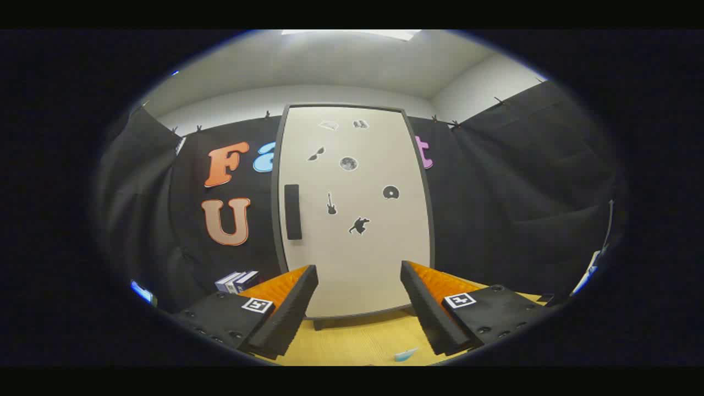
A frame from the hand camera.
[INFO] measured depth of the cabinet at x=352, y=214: 42.1 centimetres
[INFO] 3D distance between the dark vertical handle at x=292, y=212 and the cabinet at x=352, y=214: 13.7 centimetres
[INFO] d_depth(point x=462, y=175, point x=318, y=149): 67.4 centimetres
